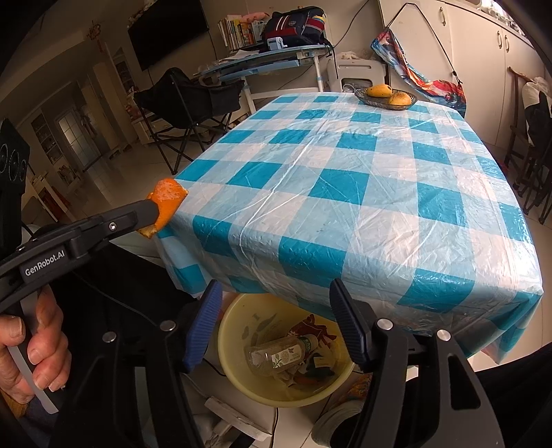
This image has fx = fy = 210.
depth check: the yellow basin at (238, 365) vs the spot at (361, 202), which is farther
Answer in a sentence.
Out of the yellow basin at (238, 365) and the spot at (361, 202), the one further from the camera is the yellow basin at (238, 365).
Which of these is closer to the viewer: the spot at (136, 77) or the spot at (344, 143)? Answer in a sentence.
Out of the spot at (136, 77) and the spot at (344, 143), closest to the camera is the spot at (344, 143).
What's the z-distance of the spot at (348, 87) from the camera? Answer in a sentence.
Seen from the camera, the spot at (348, 87) lies at a depth of 41.3 inches.
I need to know which is nearer the camera, the spot at (205, 190) or the spot at (124, 211). Answer in a sentence.
Looking at the spot at (205, 190) and the spot at (124, 211), what sits nearer the lens is the spot at (124, 211).
How far is the spot at (357, 152) from where the picture was taken? Answer in a sentence.
From the viewpoint of this photo, the spot at (357, 152) is 9.8 inches away.
How far is the yellow basin at (238, 365) located from the spot at (344, 143)? Answer in a sentence.
The direct distance between the yellow basin at (238, 365) and the spot at (344, 143) works out to 15.2 inches.
dist the spot at (357, 152) to the spot at (205, 190)? Answer in a sentence.
The distance separating the spot at (357, 152) and the spot at (205, 190) is roughly 8.0 inches.
